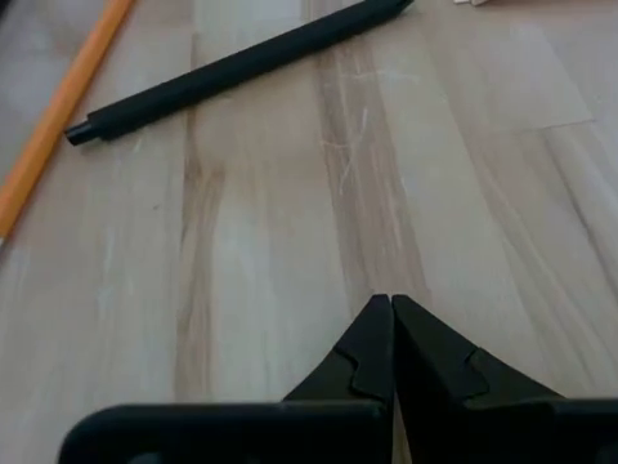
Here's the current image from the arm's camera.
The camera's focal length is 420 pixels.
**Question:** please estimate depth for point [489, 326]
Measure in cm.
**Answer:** 11 centimetres

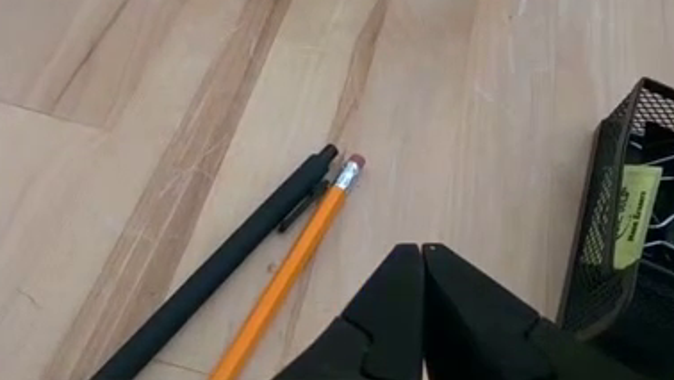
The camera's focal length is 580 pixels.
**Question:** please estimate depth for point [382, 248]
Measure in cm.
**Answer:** 23 centimetres

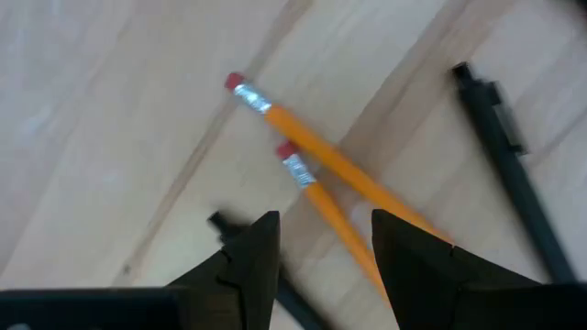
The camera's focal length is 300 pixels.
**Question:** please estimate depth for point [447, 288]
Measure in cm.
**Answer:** 6 centimetres

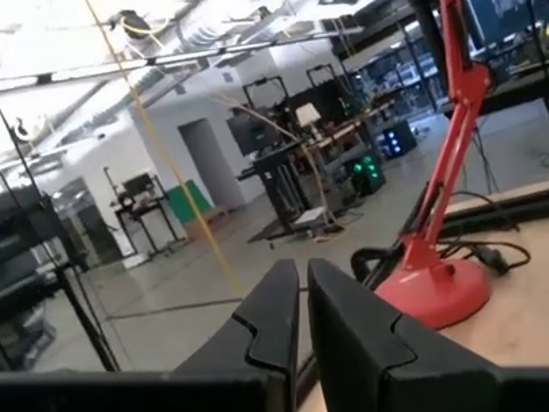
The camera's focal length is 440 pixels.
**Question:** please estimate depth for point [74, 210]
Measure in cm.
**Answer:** 567 centimetres

